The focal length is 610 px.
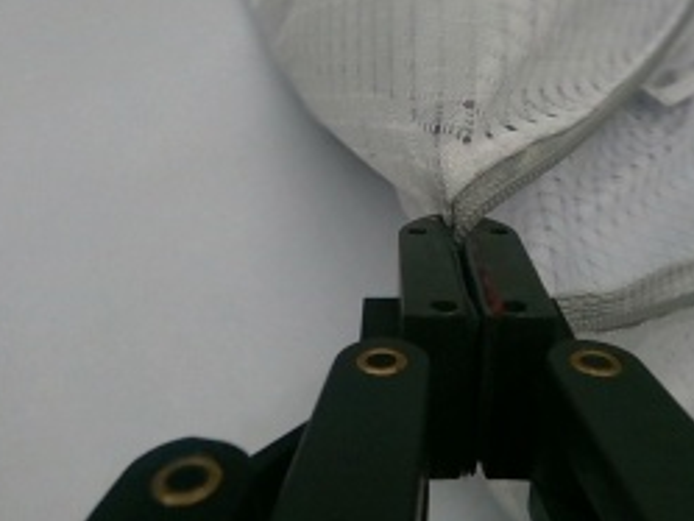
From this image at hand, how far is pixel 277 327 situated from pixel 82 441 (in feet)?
0.180

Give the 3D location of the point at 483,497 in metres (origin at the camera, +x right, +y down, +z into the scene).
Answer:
(0.030, 0.051, 0.131)

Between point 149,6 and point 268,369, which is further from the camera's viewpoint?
point 149,6

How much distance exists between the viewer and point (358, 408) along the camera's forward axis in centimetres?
6.7

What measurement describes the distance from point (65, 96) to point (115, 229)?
0.292 feet

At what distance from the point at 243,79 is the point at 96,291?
10.9cm

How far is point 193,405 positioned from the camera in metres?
0.158

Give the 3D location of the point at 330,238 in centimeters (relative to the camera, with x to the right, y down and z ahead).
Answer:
(-0.5, -0.7, 18.9)

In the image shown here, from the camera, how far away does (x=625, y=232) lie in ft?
0.539

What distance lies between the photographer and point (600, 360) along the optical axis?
0.072m

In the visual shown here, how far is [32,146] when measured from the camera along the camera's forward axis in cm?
23.5

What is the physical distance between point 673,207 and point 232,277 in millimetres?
131

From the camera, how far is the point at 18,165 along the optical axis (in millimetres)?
229

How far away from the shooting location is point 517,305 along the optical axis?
3.22 inches

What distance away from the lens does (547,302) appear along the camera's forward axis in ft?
0.265

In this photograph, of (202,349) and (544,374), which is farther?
(202,349)

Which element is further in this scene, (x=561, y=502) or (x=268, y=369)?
(x=268, y=369)
